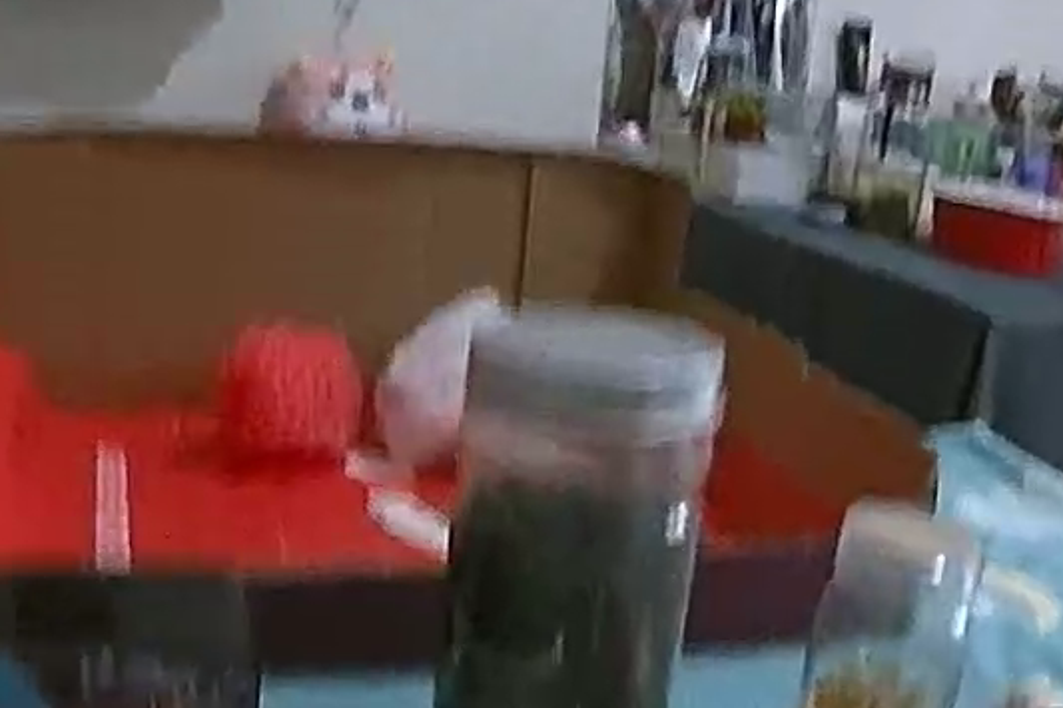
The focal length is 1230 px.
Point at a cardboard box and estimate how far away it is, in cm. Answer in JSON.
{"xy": [132, 246], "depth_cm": 56.1}
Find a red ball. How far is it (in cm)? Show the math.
Position in the image: (286, 389)
Endpoints: (292, 324), (292, 459)
Size in pixels = 459 - 324 = 135 px
Physical size: about 5.7 cm
Distance = focal length * physical size / size in pixels = 1230 * 5.7 / 135 = 51.9 cm
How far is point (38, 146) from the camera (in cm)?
53.6
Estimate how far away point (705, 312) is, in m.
0.574
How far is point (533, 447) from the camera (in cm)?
25.3
